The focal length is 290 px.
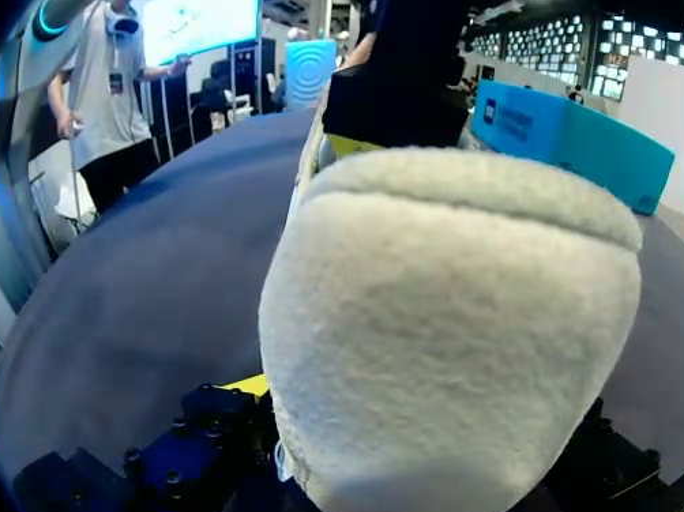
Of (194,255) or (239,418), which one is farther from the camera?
(194,255)

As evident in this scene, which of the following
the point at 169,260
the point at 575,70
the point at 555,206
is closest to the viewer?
the point at 555,206

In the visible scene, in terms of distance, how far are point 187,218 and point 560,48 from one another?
7086mm

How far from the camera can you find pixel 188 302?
0.175m

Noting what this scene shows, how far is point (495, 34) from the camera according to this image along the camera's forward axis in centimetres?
422.5

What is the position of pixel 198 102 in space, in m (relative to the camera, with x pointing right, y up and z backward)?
(-1.767, 1.771, -2.722)

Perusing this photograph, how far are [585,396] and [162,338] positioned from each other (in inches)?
7.82

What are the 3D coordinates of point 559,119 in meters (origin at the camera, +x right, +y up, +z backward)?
(0.270, 0.186, -0.261)

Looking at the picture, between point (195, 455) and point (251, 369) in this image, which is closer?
point (195, 455)

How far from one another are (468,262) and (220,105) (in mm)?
3786

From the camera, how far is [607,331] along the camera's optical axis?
3.0cm

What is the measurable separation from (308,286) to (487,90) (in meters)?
0.645

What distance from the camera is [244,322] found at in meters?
0.162

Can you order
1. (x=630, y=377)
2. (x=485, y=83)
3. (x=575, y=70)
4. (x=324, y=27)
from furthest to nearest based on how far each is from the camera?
(x=575, y=70) > (x=324, y=27) > (x=485, y=83) > (x=630, y=377)

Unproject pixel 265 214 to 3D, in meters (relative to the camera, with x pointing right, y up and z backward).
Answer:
(-0.074, 0.039, -0.266)

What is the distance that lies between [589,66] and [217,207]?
22.941 ft

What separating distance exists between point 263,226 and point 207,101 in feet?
11.683

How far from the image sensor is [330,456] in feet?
0.153

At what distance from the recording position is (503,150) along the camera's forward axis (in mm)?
438

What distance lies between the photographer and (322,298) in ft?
0.144

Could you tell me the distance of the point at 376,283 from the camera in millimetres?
40

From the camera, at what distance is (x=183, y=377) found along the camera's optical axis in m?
0.130
